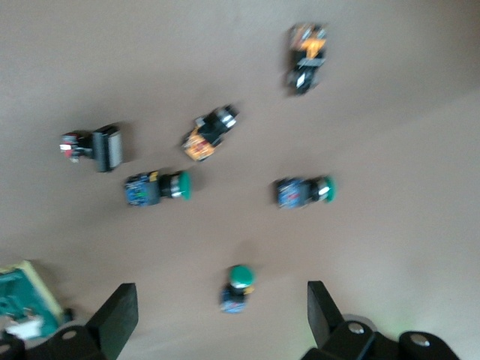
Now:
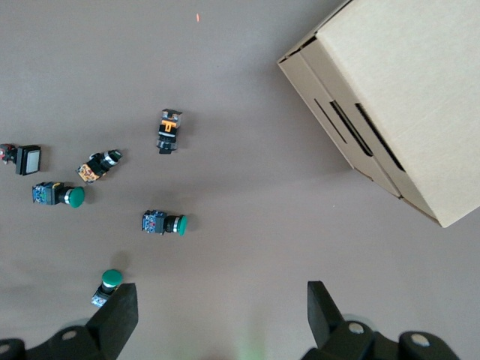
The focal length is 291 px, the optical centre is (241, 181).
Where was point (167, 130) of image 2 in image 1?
[311, 56]
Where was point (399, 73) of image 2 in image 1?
out of view
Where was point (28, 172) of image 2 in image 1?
[113, 166]
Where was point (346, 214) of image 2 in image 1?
out of view
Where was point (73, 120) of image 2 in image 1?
[158, 74]
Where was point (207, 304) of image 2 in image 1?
[354, 275]
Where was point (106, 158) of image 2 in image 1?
[223, 120]
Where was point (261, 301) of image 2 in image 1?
[416, 255]
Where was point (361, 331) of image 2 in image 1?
on the gripper
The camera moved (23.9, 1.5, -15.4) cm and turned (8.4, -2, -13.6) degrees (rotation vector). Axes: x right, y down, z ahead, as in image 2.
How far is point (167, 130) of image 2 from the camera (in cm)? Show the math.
Match in image 1: (311, 56)
Lens distortion: small
Without the rotation = (311, 56) rotated by (-8.4, 2, 13.6) degrees = (340, 122)
Parallax in x = 340 - 167 = 173 px
Pixels from centre = 340 - 241 = 99 px
Depth = (focal length × move right - pixels from centre × move ahead) / parallax = (291 × 23.9 - 99 × (-15.4)) / 173 = (6954.9 - (-1524.6)) / 173 = 8479.5 / 173 = 49.0 cm
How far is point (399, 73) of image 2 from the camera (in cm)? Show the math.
Match in image 1: out of view, so can't triangulate
Depth ≈ 25.9 cm
